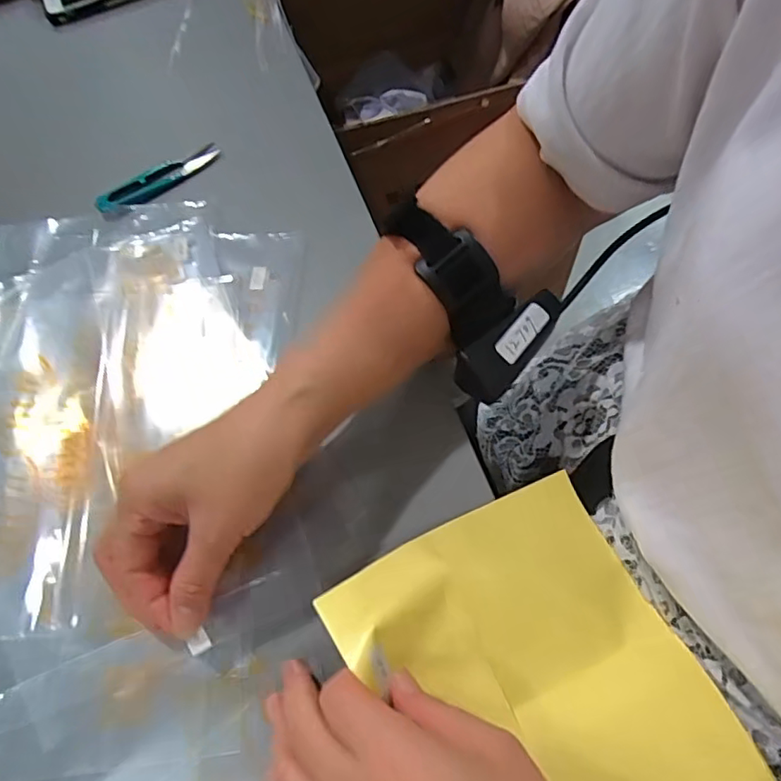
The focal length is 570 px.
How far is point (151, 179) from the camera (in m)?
0.44
